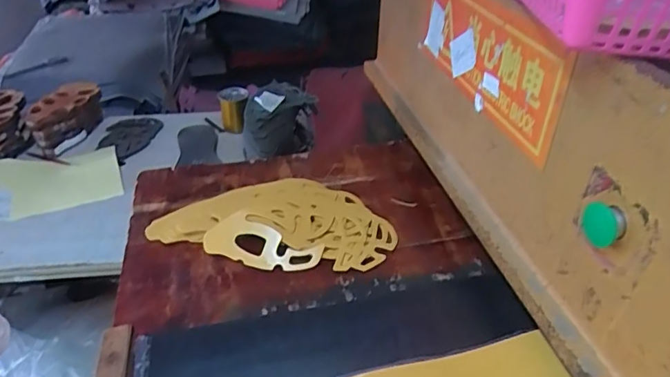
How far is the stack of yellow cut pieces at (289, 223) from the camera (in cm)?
77.5
